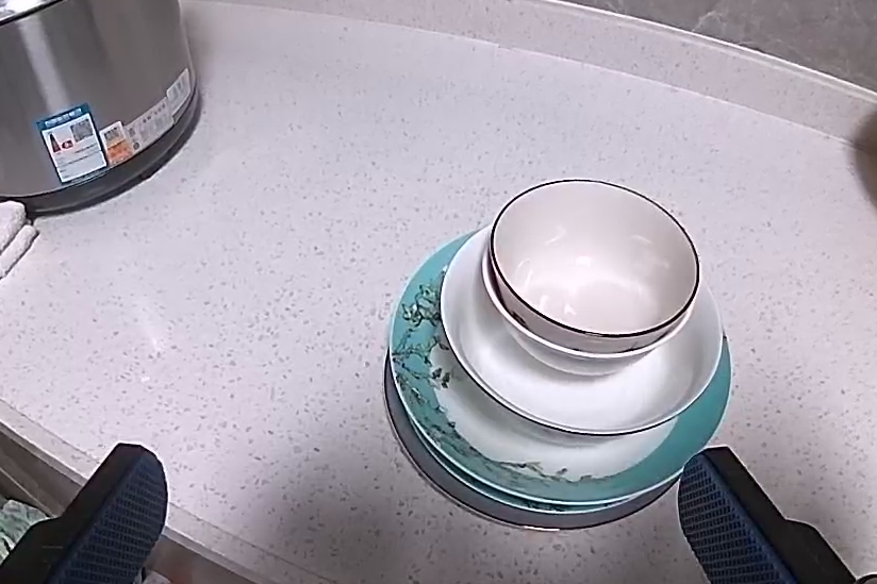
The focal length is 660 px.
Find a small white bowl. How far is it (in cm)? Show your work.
Pixel: (592, 268)
Endpoints: (487, 241), (695, 293)
Size in pixels = √((695 − 487)² + (293 − 241)²) = 214 px
Actual size ≈ 14.0 cm
Depth = focal length × actual size / size in pixels = 660 × 14.0 / 214 = 43.2 cm
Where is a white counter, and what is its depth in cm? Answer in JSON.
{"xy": [280, 183], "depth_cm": 65.9}
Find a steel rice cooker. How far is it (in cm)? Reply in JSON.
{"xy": [51, 56], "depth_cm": 51.0}
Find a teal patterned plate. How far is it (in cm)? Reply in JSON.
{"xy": [430, 380], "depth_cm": 43.6}
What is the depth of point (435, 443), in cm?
41.1
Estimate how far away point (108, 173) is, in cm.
60.9
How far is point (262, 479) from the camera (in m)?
0.45
